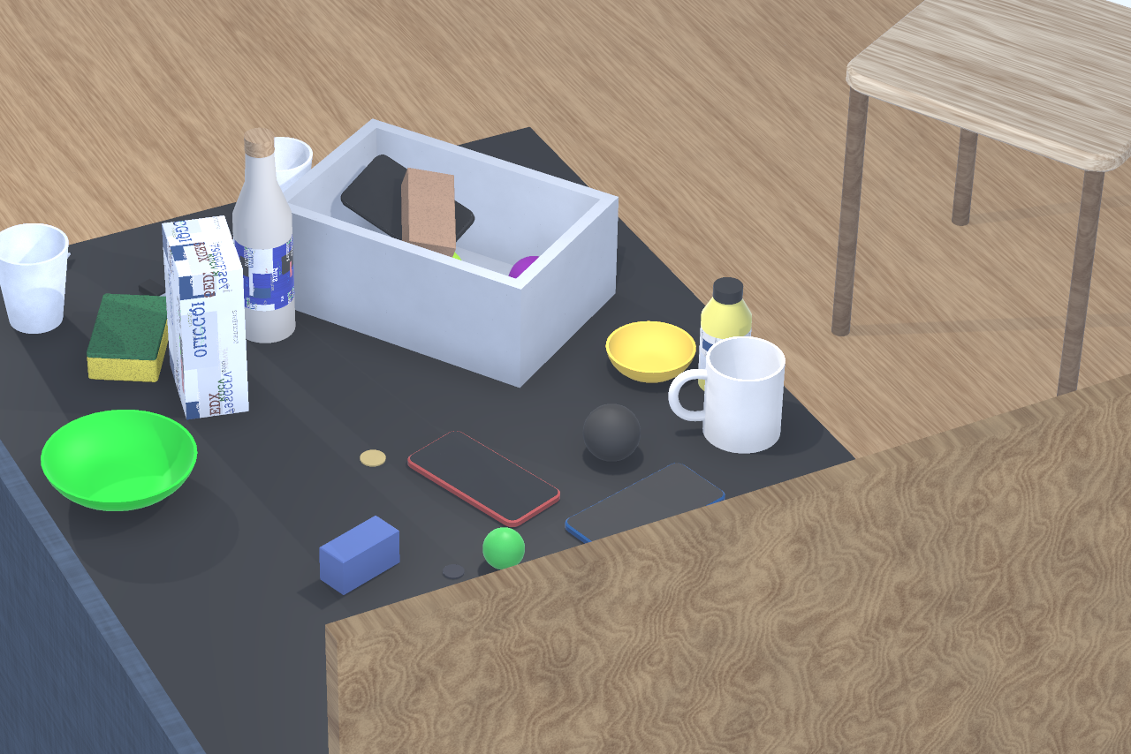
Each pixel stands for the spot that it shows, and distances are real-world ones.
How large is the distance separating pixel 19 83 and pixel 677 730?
3405 millimetres

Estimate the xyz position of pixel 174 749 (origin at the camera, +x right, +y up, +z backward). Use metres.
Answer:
(-0.320, -0.304, -2.815)

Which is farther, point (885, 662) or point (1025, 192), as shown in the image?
point (1025, 192)

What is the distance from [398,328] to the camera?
11.565 ft

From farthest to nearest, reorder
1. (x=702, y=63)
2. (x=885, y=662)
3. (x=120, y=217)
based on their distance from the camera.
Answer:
(x=702, y=63) → (x=120, y=217) → (x=885, y=662)

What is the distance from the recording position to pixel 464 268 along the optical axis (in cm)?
343.9

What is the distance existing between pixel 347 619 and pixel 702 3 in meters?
3.745

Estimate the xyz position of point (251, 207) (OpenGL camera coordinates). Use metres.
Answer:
(-0.315, 0.170, -3.452)

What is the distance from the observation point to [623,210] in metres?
5.509

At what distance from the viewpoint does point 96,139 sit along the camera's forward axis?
5.655 m

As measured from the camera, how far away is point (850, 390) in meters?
5.116

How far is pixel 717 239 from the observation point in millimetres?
5445

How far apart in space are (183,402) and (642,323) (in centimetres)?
47.7

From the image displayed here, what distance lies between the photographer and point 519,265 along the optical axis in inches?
140.58

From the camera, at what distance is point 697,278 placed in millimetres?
5354

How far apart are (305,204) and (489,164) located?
0.650ft

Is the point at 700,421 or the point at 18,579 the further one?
the point at 700,421
